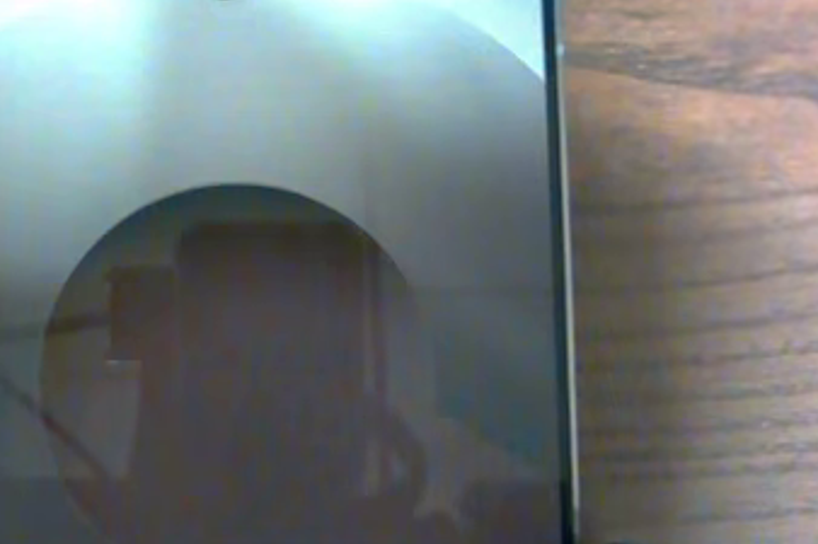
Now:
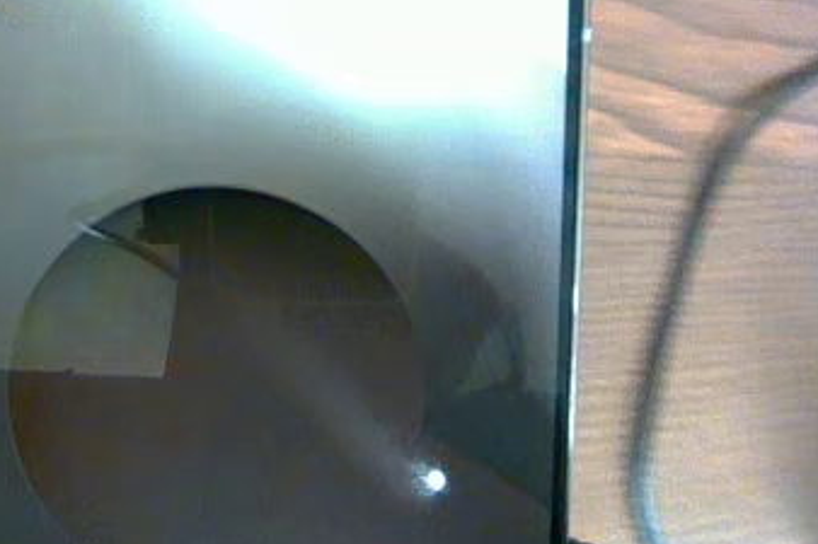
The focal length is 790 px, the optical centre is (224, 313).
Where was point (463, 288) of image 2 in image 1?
moved
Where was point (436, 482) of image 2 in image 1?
moved
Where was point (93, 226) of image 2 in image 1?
moved
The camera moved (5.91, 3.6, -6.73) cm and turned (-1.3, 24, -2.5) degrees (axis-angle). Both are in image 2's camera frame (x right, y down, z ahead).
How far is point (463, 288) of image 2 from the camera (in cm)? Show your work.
Same point in image 1: it moved, so can't triangulate
Depth by eye ≈ 8.7 cm
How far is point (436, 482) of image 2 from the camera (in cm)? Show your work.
Same point in image 1: it moved, so can't triangulate
Depth by eye ≈ 9.0 cm
